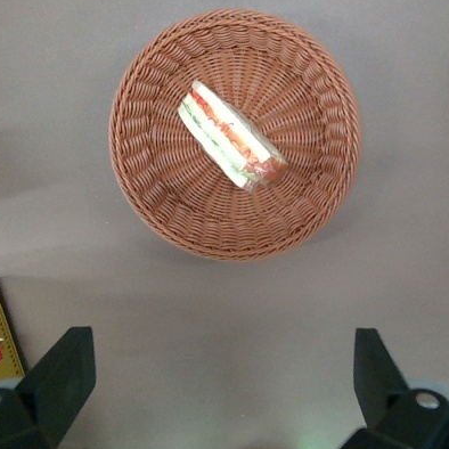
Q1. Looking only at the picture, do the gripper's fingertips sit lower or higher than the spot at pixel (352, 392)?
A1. higher

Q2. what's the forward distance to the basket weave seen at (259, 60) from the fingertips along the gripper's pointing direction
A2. 398 millimeters

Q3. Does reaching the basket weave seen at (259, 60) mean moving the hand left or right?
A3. right

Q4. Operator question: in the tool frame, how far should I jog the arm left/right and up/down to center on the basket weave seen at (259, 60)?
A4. 13 millimeters right, then 147 millimeters up

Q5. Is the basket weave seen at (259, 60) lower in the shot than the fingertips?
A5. no

